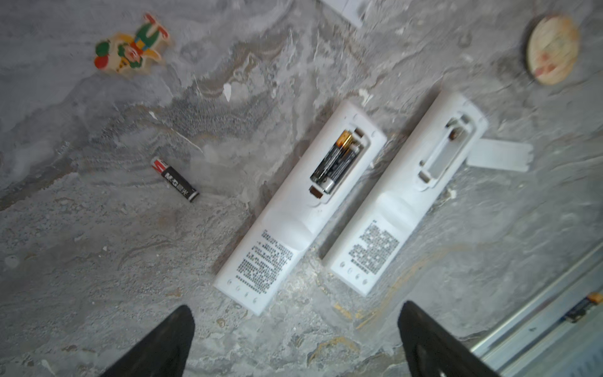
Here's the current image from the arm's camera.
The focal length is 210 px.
Panning a tight window horizontally from the long white plastic remote control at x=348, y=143 toward the battery at x=164, y=169: is that a pan to the left or right?
Left

If a finger tracing straight across the picture must touch the battery at x=164, y=169 before the long white plastic remote control, does it start from the right or left?
Left

